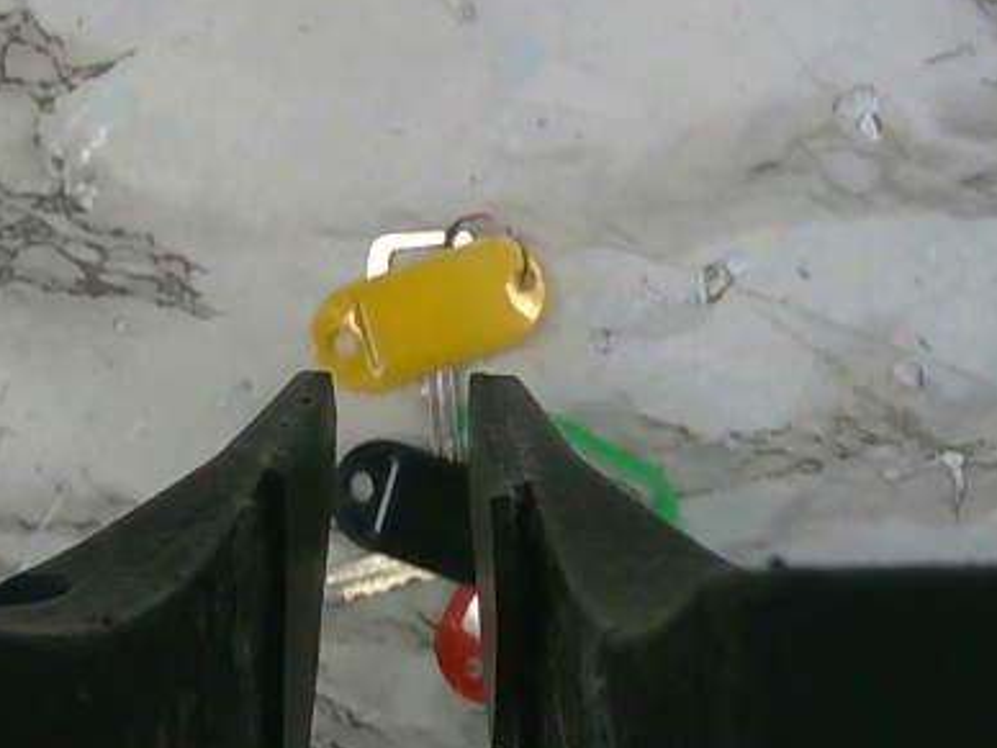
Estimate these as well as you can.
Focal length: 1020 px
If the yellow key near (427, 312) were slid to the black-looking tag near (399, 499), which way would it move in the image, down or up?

Down

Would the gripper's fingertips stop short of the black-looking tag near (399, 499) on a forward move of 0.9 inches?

No

